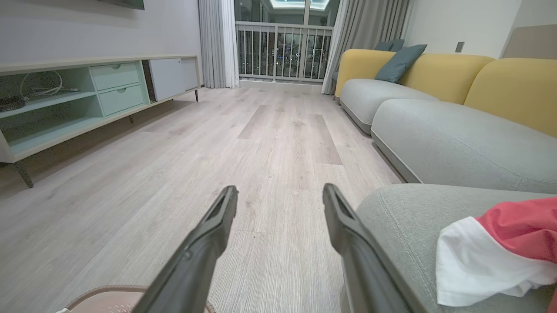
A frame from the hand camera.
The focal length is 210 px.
lens-to-point at <152, 168> distance: 119.3 centimetres.
the garment at <500, 250> distance from lens: 22.8 centimetres.
deeper of the point at <386, 29> and the seat at <404, 217>: The point at <386, 29>.
Euclidean the garment at <500, 250>–the seat at <404, 217>: 15.0 centimetres.
real distance the point at <340, 144> to the point at <518, 254>: 145.6 centimetres.
far object the point at <35, 236> vs the point at <518, 254>: The point at <35, 236>.
